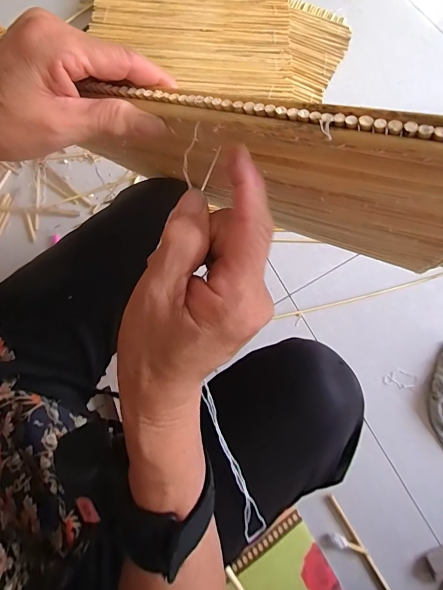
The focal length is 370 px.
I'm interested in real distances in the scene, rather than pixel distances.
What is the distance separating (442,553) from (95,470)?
816mm

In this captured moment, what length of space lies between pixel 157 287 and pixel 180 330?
0.023m

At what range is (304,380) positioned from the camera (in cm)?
40.6

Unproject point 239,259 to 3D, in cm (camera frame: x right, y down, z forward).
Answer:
(0.8, -2.0, 17.9)

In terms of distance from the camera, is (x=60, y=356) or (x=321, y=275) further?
(x=321, y=275)

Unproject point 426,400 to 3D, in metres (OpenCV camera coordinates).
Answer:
(0.399, 0.177, 0.833)

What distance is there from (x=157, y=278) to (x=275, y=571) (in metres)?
0.795

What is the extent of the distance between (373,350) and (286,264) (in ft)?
0.815

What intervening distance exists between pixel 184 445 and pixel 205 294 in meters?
0.098

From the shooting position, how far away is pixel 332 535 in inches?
32.95

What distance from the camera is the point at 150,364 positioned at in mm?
203

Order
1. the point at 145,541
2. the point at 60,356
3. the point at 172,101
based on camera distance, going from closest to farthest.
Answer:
the point at 172,101
the point at 145,541
the point at 60,356

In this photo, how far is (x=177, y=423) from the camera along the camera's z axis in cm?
23.5

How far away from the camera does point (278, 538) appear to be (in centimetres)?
82.6

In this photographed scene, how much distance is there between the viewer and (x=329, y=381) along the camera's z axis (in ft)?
1.310

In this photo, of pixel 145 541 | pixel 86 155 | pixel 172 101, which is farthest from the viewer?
pixel 86 155

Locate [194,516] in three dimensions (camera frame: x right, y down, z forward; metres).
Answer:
(-0.016, 0.114, 0.256)

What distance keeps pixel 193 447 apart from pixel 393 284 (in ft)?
2.376

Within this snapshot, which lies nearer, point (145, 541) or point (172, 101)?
point (172, 101)

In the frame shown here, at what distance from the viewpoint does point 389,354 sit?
853mm

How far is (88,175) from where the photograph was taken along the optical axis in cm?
84.7

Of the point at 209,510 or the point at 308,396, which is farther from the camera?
the point at 308,396

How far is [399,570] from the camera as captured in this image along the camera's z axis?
2.817ft
